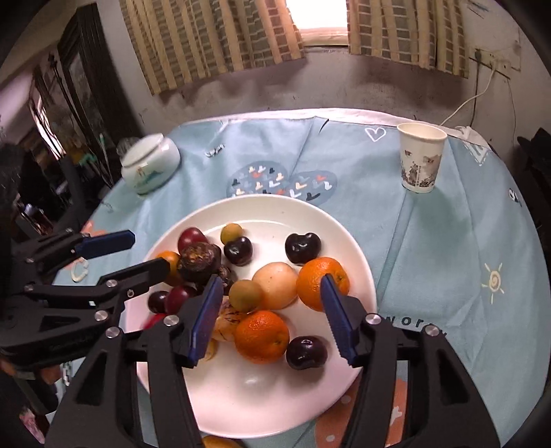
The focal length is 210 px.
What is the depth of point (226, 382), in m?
0.15
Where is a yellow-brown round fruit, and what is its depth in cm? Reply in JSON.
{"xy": [245, 296], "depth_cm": 16.4}
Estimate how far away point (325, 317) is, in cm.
17.2
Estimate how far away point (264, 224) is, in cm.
24.6
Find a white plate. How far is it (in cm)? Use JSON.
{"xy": [258, 396], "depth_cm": 13.7}
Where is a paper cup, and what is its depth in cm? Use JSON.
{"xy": [420, 156], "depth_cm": 20.4}
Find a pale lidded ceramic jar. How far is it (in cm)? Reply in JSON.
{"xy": [149, 163], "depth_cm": 34.3}
